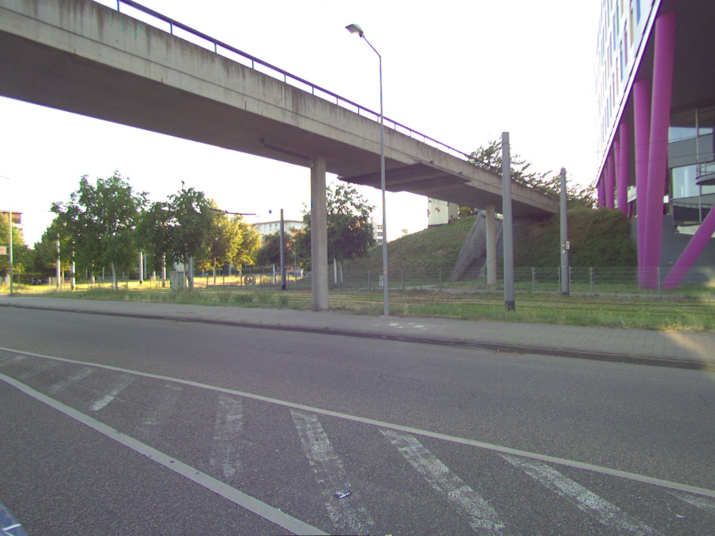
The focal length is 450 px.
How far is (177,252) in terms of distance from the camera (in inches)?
922

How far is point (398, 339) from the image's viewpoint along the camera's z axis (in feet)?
34.5

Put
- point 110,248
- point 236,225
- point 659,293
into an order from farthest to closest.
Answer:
point 236,225 > point 110,248 > point 659,293

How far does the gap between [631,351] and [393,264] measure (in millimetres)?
34462

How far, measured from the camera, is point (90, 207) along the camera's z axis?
89.8ft

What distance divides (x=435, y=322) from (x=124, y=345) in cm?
800

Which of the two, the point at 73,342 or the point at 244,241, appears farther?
the point at 244,241

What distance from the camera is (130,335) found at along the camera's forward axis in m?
11.0

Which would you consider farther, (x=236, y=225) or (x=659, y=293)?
(x=236, y=225)

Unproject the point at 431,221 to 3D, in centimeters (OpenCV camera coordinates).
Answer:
(772, -479, 4780)

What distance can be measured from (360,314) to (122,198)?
1934cm

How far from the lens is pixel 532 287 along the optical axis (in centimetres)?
2668

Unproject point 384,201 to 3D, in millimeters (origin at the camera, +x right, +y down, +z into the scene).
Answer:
(841, -2076, 14390)

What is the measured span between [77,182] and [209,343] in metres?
23.8

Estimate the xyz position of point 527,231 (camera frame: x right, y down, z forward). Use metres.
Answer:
(14.28, -3.02, 38.61)

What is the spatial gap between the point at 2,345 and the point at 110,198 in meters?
21.2

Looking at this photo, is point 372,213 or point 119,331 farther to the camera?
point 372,213

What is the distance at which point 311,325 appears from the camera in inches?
498

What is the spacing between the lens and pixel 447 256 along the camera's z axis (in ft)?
134

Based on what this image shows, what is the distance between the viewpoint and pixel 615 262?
31624 millimetres

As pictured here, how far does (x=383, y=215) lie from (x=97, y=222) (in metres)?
21.3

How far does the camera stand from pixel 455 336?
10.4 metres

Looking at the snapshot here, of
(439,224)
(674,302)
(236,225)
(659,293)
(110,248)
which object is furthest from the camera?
(236,225)
